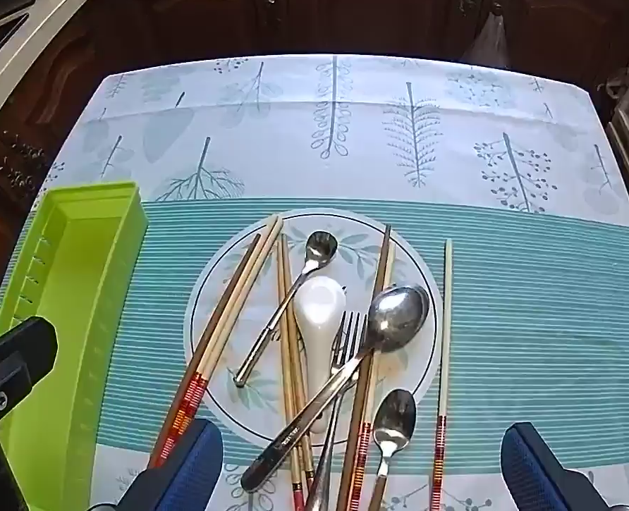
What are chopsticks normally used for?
Chopsticks are normally used in pairs to pick up and eat food.
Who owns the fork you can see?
I can't tell from the photo who owns the fork.
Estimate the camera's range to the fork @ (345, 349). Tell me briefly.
Roughly 0.317 m from the viewpoint.
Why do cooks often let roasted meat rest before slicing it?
Resting lets the meat hold on to more of its juices when it is cut.
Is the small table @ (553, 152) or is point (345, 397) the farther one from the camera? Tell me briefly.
Looks like the small table @ (553, 152).
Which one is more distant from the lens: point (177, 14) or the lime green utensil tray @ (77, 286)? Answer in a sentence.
I'd go with point (177, 14).
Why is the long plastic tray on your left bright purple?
The long plastic tray on my left is actually lime green, not purple.
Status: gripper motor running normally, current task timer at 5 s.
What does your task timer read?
My task timer reads 5 s.
